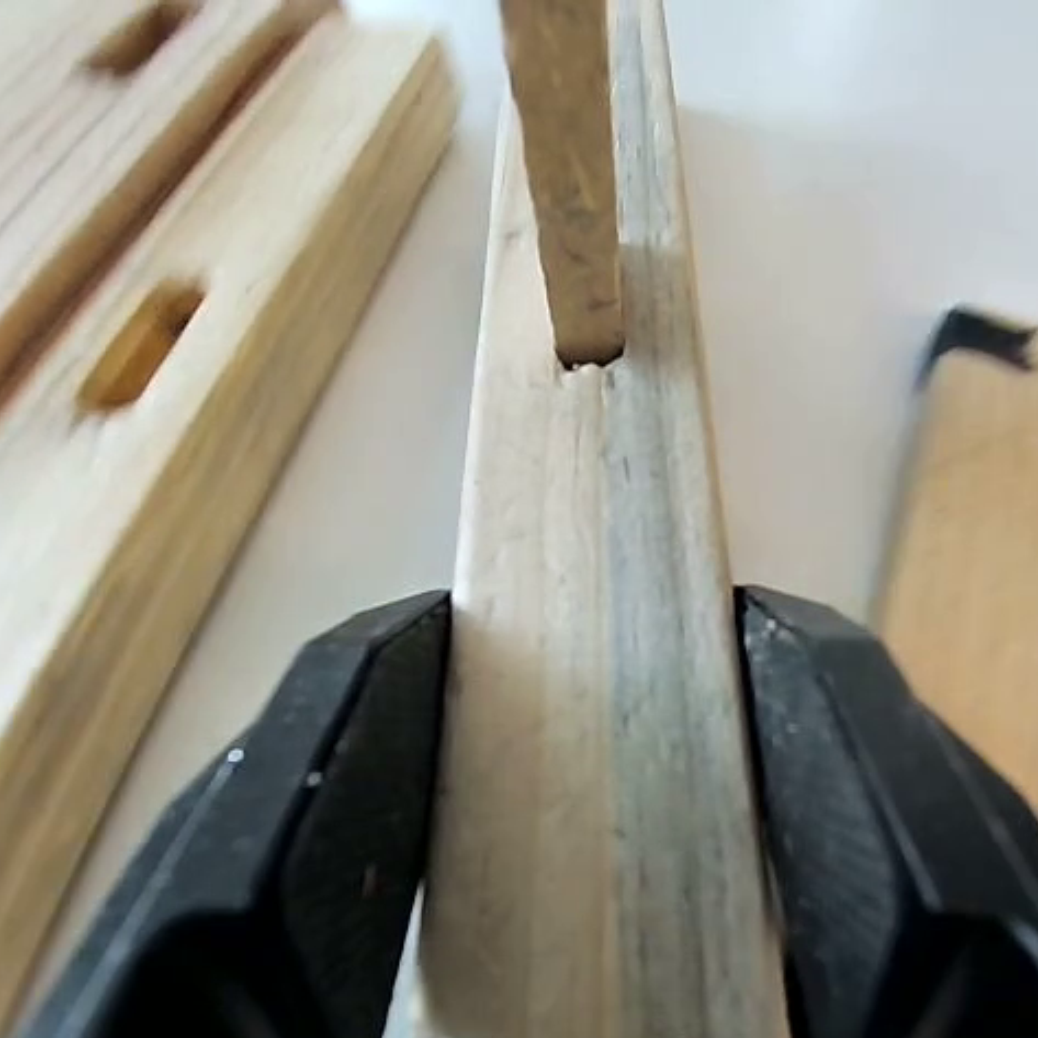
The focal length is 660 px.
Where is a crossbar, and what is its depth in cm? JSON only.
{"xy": [565, 156], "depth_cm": 8.2}
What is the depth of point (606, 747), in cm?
8.1
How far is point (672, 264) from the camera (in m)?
0.120
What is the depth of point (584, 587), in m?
0.092
